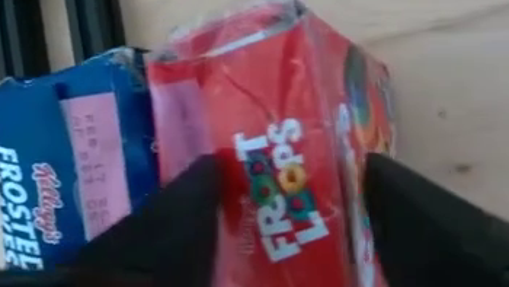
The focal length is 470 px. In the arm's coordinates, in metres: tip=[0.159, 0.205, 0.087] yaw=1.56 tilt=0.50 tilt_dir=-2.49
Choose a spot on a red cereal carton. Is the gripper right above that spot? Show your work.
Red cereal carton: pixel (272, 95)
Where the gripper would land: (288, 170)
Gap right in the image ≈ 0.002 m
Gap up in the image ≈ 0.017 m
Image right, in the arm's axes = (cos(yaw), sin(yaw)) = (cos(1.56), sin(1.56)) = (0.011, 1.000)
Image up, in the arm's axes = (-sin(yaw), cos(yaw)) = (-1.000, 0.011)
Move = gap right × image right + gap up × image up = 0.002 × (0.011, 1.000) + 0.017 × (-1.000, 0.011) = (-0.017, 0.002) m
New position = tip + move = (0.159, 0.205) + (-0.017, 0.002) = (0.142, 0.207) m
Distance to move = √((-0.017)² + 0.002²) = 0.017 m
Lined up (within 0.02 m)? 0.017 < 0.02, so yes
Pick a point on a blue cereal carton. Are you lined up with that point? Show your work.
Blue cereal carton: pixel (71, 120)
Where the gripper would land: (288, 170)
Gap right in the image ≈ -0.051 m
Gap up in the image ≈ 0.011 m
Image right, in the arm's axes = (cos(yaw), sin(yaw)) = (cos(1.56), sin(1.56)) = (0.011, 1.000)
Image up, in the arm's axes = (-sin(yaw), cos(yaw)) = (-1.000, 0.011)
Move = gap right × image right + gap up × image up = -0.051 × (0.011, 1.000) + 0.011 × (-1.000, 0.011) = (-0.012, -0.051) m
New position = tip + move = (0.159, 0.205) + (-0.012, -0.051) = (0.147, 0.154) m
Distance to move = √((-0.012)² + (-0.051)²) = 0.052 m
Lined up (within 0.02 m)? 0.052 ≥ 0.02, so no
